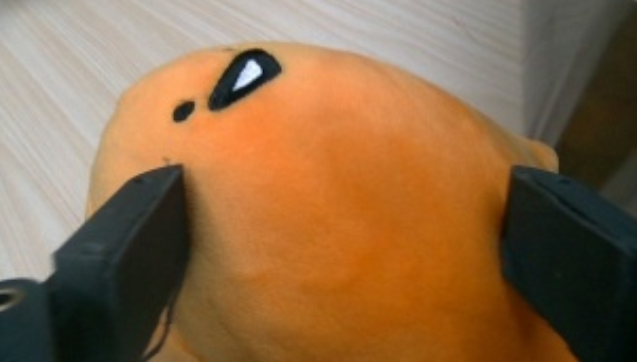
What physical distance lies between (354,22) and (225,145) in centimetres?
19.9

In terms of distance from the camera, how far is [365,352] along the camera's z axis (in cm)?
8.5

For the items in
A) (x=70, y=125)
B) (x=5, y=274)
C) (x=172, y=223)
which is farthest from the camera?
(x=70, y=125)

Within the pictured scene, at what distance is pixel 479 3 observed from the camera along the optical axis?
0.263m

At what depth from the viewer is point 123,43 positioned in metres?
0.281

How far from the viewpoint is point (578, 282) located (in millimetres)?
73

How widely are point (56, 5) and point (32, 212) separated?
0.166 m

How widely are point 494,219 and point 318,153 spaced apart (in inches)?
1.54

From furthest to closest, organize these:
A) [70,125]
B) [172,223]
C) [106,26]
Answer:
[106,26] → [70,125] → [172,223]

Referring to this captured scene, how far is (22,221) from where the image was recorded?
22.4 centimetres

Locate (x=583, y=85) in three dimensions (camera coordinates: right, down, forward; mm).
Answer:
(78, -28, 137)

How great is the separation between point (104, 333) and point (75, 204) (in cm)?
18.8

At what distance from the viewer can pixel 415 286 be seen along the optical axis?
3.42 inches

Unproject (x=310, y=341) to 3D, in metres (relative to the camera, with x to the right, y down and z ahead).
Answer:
(-0.002, 0.029, 0.084)

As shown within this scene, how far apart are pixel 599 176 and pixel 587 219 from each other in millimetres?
104

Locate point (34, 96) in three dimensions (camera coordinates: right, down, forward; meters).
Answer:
(-0.169, -0.051, 0.267)

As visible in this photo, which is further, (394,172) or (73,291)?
(394,172)

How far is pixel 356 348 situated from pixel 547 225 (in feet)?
0.131

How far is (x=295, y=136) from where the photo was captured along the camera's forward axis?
90 millimetres

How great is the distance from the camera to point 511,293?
0.304ft

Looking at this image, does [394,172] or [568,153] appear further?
[568,153]

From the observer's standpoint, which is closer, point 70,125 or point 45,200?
point 45,200

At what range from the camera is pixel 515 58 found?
241mm
